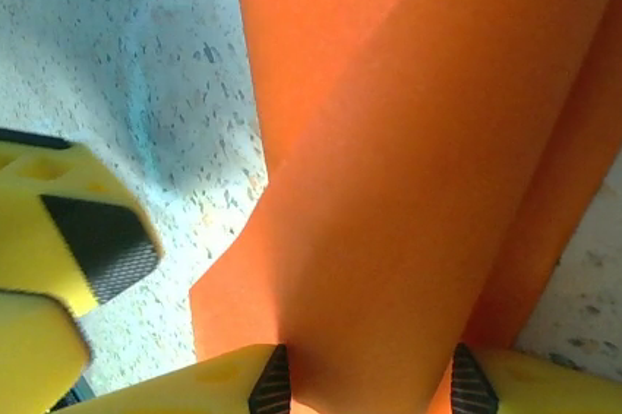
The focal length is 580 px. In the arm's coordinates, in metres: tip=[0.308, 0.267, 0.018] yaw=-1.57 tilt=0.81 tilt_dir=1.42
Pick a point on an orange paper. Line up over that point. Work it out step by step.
Orange paper: pixel (464, 15)
Spot straight below the gripper: (379, 367)
Offset right in the image ~ 0.012 m
Offset up in the image ~ 0.057 m
Image right, in the arm's axes = (cos(yaw), sin(yaw)) = (cos(-1.57), sin(-1.57)) = (0.001, -1.000)
Image up, in the arm's axes = (-sin(yaw), cos(yaw)) = (1.000, 0.001)
Move = offset right * image right + offset up * image up = 0.012 * (0.001, -1.000) + 0.057 * (1.000, 0.001) = (0.057, -0.012) m
Target = tip + move = (0.308, 0.267) + (0.057, -0.012) = (0.365, 0.255) m
Length of the move = sqrt(0.057**2 + (-0.012)**2) = 0.058 m
Lined up before the move (within 0.02 m)? 0.058 >= 0.02, so no
